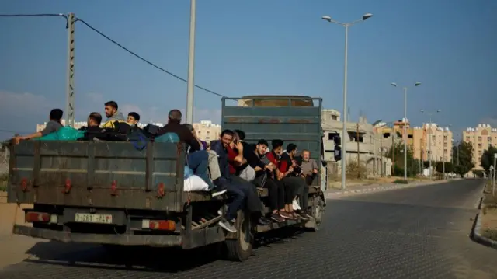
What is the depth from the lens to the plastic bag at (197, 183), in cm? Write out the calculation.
Edge pixels: (183, 186), (208, 185)
Actual size across the view ≈ 33.7 cm
Apparent size = sqrt((208 - 183)^2 + (186 - 185)^2) = 25 px
Focal length ≈ 610 px
Distance = focal length * actual size / apparent size = 610 * 33.7 / 25 = 822.3 cm
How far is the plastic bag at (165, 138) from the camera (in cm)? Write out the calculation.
Edge pixels: (154, 138), (180, 139)
Actual size across the view ≈ 34.3 cm
Apparent size = sqrt((180 - 154)^2 + (139 - 138)^2) = 26 px
Distance = focal length * actual size / apparent size = 610 * 34.3 / 26 = 804.7 cm
